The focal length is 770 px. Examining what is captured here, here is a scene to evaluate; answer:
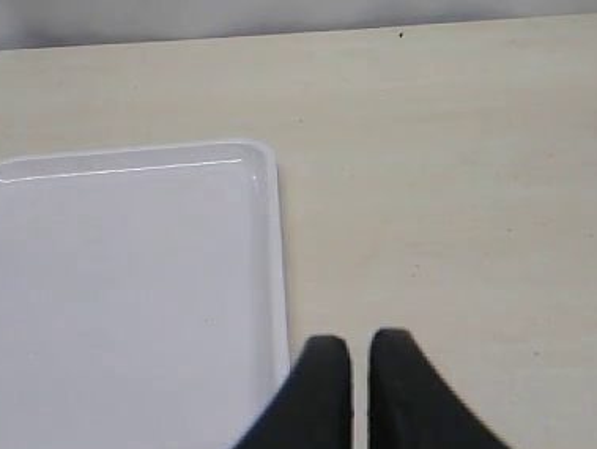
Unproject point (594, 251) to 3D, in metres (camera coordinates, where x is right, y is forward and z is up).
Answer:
(0.161, 0.419, -0.015)

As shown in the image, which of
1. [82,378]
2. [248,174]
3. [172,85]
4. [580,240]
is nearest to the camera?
[82,378]

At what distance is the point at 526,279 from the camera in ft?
1.33

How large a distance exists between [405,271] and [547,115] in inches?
7.83

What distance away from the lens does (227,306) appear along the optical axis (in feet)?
1.33

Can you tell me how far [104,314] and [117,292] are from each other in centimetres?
1.7

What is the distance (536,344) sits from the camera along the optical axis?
0.37 meters

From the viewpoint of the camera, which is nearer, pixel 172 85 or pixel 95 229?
pixel 95 229

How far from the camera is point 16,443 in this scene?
1.140 ft

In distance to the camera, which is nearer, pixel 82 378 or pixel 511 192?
pixel 82 378

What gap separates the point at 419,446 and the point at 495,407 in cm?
27.5

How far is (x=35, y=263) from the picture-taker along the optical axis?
0.45 m

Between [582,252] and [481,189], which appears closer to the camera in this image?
[582,252]

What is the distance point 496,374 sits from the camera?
13.96 inches

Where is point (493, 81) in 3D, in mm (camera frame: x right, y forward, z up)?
(150, 589, 110)

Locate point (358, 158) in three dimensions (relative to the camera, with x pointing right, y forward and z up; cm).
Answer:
(4.0, 51.2, 4.4)

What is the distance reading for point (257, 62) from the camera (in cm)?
64.6

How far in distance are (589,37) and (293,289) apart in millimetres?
389

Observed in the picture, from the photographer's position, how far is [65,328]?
15.83 inches

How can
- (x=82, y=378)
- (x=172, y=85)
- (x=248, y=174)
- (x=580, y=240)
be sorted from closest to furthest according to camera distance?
(x=82, y=378) < (x=580, y=240) < (x=248, y=174) < (x=172, y=85)

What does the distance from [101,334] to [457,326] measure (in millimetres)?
178

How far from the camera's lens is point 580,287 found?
39.7 centimetres

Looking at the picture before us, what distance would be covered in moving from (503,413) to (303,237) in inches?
6.25
